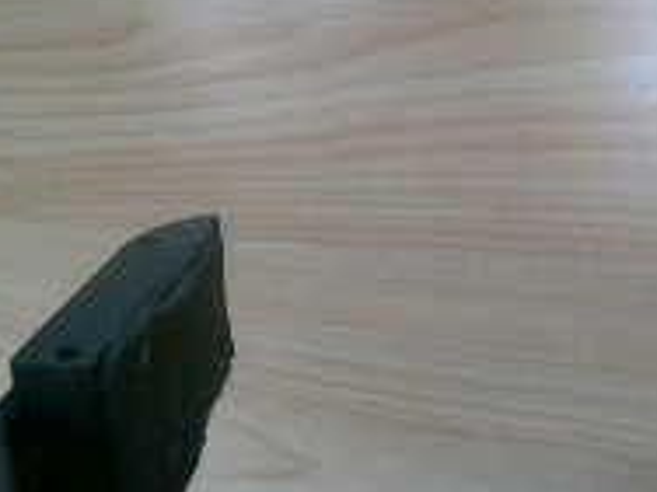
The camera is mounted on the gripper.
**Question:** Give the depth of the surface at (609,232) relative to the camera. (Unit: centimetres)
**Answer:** 15.0 centimetres

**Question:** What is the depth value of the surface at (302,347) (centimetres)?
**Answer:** 15.1 centimetres

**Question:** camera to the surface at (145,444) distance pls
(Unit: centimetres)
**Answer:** 7.6 centimetres

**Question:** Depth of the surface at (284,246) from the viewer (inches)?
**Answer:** 6.7 inches

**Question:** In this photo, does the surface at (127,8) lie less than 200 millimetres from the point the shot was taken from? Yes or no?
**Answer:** No

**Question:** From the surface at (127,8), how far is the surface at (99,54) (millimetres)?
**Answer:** 25 millimetres

